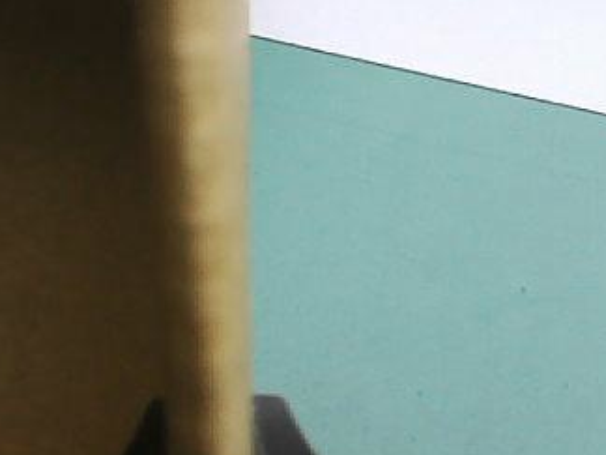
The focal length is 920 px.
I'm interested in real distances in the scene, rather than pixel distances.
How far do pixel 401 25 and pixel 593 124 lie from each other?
0.136m

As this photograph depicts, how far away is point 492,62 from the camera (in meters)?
0.617

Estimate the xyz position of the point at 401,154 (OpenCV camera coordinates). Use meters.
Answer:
(0.059, -0.044, 0.568)

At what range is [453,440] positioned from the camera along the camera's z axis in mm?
471

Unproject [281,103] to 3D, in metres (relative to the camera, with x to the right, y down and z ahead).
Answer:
(-0.014, -0.077, 0.579)

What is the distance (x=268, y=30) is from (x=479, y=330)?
240mm

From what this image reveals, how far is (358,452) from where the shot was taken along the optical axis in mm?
460

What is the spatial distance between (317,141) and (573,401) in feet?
0.671

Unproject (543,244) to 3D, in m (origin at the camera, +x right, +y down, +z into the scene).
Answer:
(0.135, 0.009, 0.544)

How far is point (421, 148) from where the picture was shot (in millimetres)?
572

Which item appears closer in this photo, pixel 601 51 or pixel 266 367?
pixel 266 367

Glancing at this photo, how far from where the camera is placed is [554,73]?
2.026 feet

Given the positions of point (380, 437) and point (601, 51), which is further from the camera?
point (601, 51)

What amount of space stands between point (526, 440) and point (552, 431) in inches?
0.60

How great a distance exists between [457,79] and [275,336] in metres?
0.224

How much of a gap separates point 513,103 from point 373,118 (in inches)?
3.58

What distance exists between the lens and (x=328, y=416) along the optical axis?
1.537ft

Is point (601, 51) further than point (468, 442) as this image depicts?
Yes

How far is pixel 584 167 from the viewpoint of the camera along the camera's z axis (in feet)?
1.898

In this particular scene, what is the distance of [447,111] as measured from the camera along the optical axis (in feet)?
1.940

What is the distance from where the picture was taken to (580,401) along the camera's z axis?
49.3cm
